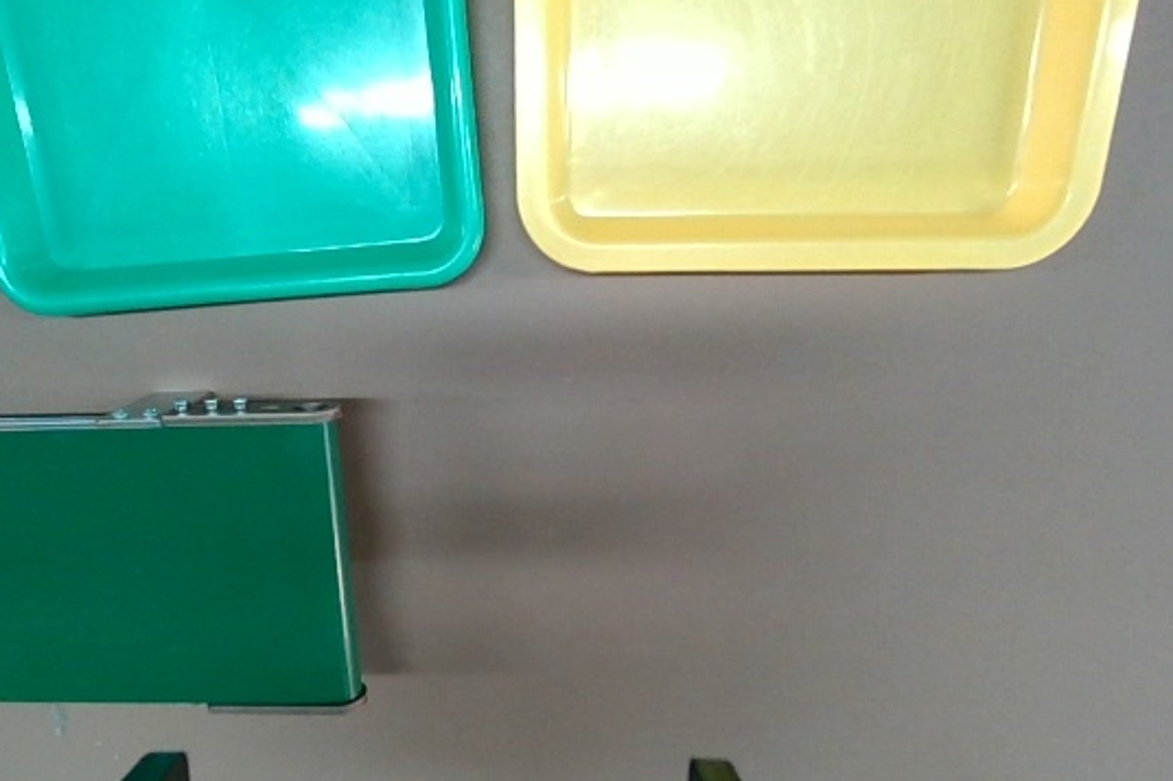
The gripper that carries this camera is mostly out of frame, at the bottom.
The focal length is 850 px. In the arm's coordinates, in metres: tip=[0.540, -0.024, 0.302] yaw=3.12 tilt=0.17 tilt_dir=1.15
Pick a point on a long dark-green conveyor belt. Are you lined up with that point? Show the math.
Long dark-green conveyor belt: pixel (57, 554)
Where the gripper would land: (513, 428)
Gap right in the image ≈ -0.225 m
Gap up in the image ≈ -0.049 m
Image right, in the arm's axes = (cos(yaw), sin(yaw)) = (cos(3.12), sin(3.12)) = (-1.000, 0.022)
Image up, in the arm's axes = (-sin(yaw), cos(yaw)) = (-0.022, -1.000)
Move = gap right × image right + gap up × image up = -0.225 × (-1.000, 0.022) + (-0.049) × (-0.022, -1.000) = (0.226, 0.044) m
New position = tip + move = (0.540, -0.024) + (0.226, 0.044) = (0.766, 0.020) m
Distance to move = √(0.226² + 0.044²) = 0.230 m
Lined up (within 0.02 m)? 0.230 ≥ 0.02, so no
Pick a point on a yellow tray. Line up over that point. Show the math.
Yellow tray: pixel (804, 95)
Where the gripper would land: (513, 428)
Gap right in the image ≈ 0.140 m
Gap up in the image ≈ 0.164 m
Image right, in the arm's axes = (cos(yaw), sin(yaw)) = (cos(3.12), sin(3.12)) = (-1.000, 0.022)
Image up, in the arm's axes = (-sin(yaw), cos(yaw)) = (-0.022, -1.000)
Move = gap right × image right + gap up × image up = 0.140 × (-1.000, 0.022) + 0.164 × (-0.022, -1.000) = (-0.144, -0.161) m
New position = tip + move = (0.540, -0.024) + (-0.144, -0.161) = (0.396, -0.185) m
Distance to move = √((-0.144)² + (-0.161)²) = 0.216 m
Lined up already (within 0.02 m)? 0.216 ≥ 0.02, so no
